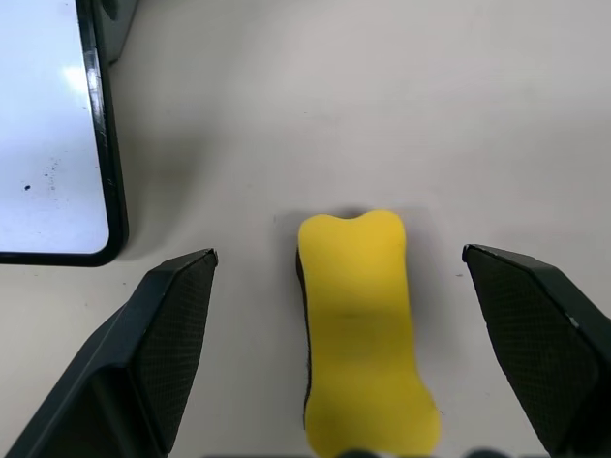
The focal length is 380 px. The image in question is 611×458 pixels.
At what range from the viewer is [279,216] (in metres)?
0.140

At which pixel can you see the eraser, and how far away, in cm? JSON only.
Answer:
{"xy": [364, 329], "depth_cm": 11.0}

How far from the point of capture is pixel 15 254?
0.431 feet

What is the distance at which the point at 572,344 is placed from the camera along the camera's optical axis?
0.064 meters

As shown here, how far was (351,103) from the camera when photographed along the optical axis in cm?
15.2

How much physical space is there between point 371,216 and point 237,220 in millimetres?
49

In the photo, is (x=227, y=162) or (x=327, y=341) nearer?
(x=327, y=341)

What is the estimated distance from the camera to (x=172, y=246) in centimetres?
13.6

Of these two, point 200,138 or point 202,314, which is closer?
point 202,314

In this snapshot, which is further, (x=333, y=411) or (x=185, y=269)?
(x=333, y=411)

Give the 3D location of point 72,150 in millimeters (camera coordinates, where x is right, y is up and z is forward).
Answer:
(-75, 25, 121)

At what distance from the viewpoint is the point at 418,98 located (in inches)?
6.03

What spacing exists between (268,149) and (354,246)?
0.055 metres

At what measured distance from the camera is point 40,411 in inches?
2.11

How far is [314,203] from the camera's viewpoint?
0.142 metres

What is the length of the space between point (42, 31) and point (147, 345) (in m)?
0.108

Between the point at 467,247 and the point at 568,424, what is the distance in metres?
0.047

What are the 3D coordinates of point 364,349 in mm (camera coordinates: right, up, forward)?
(17, -34, 109)
